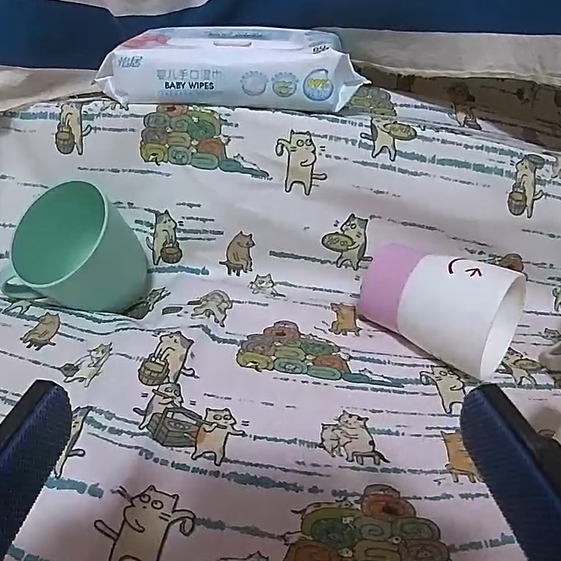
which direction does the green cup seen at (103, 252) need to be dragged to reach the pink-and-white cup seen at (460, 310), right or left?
right
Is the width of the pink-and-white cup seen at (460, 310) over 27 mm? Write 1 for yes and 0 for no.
1
